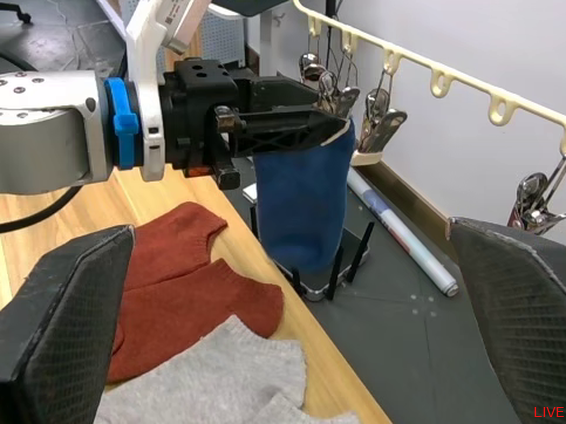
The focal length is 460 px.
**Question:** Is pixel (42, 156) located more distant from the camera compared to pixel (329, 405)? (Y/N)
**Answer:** N.

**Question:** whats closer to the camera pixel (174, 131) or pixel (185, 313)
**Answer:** It's pixel (174, 131).

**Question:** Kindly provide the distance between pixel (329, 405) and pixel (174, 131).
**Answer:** approx 266 mm

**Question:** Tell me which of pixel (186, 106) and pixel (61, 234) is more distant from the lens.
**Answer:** It would be pixel (61, 234).

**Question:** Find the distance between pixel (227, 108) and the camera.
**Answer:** Maybe 257 mm.

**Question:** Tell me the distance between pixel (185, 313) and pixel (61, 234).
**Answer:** I get 168 mm.

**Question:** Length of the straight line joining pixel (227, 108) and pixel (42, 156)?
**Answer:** Best guess: 100 mm.

